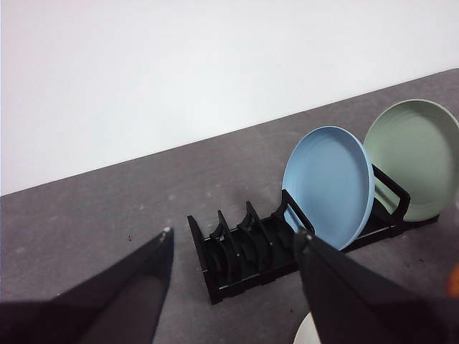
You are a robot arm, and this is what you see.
Measured sideways from the fingers, the position of the light blue plate at x=328, y=180 is 15 centimeters to the right.
Looking down the gripper's axis, the fingertips are behind the light blue plate at x=328, y=180 by 39 centimeters.
